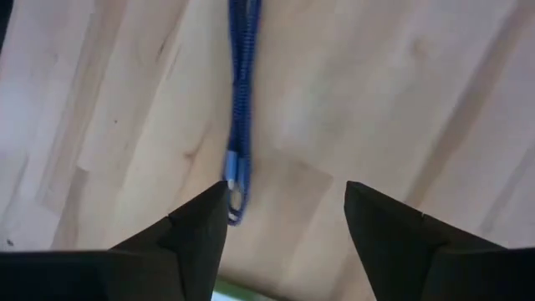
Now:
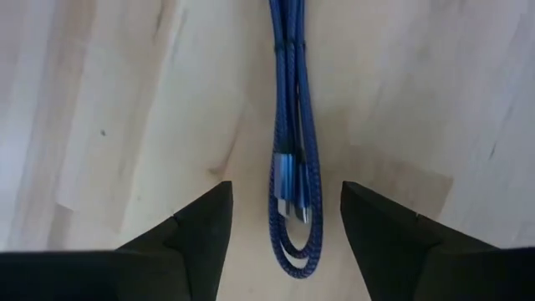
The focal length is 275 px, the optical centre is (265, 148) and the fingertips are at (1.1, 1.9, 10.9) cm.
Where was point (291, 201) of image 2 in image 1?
[234, 180]
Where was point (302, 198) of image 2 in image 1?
[239, 179]
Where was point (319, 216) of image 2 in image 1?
[246, 190]
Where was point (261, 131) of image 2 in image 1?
[220, 133]
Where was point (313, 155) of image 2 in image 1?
[248, 153]
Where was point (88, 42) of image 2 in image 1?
[111, 53]
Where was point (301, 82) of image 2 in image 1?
[245, 107]
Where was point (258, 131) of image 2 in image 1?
[218, 133]
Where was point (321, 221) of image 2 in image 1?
[246, 193]
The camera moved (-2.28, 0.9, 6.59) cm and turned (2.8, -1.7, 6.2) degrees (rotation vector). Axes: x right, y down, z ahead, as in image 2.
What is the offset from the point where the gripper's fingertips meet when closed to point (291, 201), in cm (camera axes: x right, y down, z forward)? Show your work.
Match in image 1: (234, 180)
Lens distortion: small
Without the rotation = (234, 180) rotated by (-2.8, 1.7, -6.2) degrees = (246, 196)
Shift in x = 246 - 291 = -45 px
Pixels from centre = 246 - 265 = -19 px
Depth = (focal length · move right - pixels from centre · move ahead) / shift = (275 · (-2.28) - (-19) · 6.59) / (-45) = (-627 - (-125.21)) / (-45) = -501.79 / (-45) = 11.2 cm
Right of the camera = (x - centre x) · depth / focal length = (291 - 265) · 11.2 / 275 = 1.1 cm
Down from the camera = (y - centre y) · depth / focal length = (201 - 148) · 11.2 / 275 = 2.2 cm
Offset = (right, down, depth) - fingertips = (1.1, 2.2, 11.2) - (1.1, 1.9, 10.9) = (0.0, 0.3, 0.3) cm
Between the fingers? yes
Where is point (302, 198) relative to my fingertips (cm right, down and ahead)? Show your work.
Match in image 1: (239, 179)
Lens distortion: small
Without the rotation = (239, 179) rotated by (-2.8, 1.7, -6.2) degrees = (251, 195)
Shift in x = 251 - 302 = -51 px
Pixels from centre = 251 - 265 = -14 px
Depth = (focal length · move right - pixels from centre · move ahead) / shift = (275 · (-2.28) - (-14) · 6.59) / (-51) = (-627 - (-92.26)) / (-51) = -534.74 / (-51) = 10.5 cm
Right of the camera = (x - centre x) · depth / focal length = (302 - 265) · 10.5 / 275 = 1.4 cm
Down from the camera = (y - centre y) · depth / focal length = (198 - 148) · 10.5 / 275 = 1.9 cm
Offset = (right, down, depth) - fingertips = (1.4, 1.9, 10.5) - (1.1, 1.9, 10.9) = (0.3, 0.0, -0.4) cm
Between the fingers? yes
